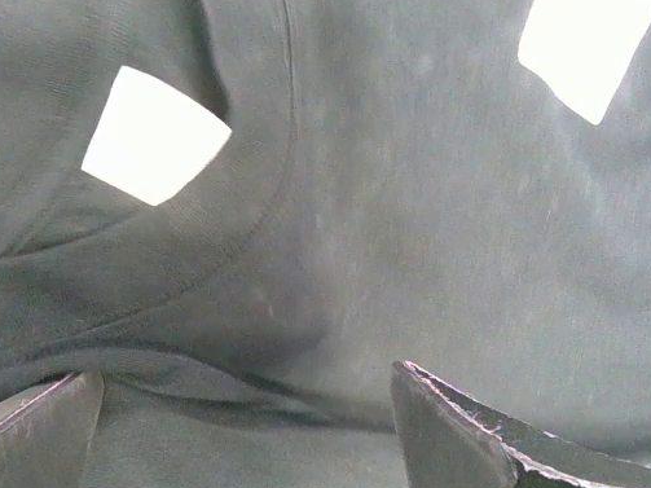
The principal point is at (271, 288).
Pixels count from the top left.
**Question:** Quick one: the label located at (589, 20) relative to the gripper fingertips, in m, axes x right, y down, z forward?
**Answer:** (0.116, -0.116, 0.021)

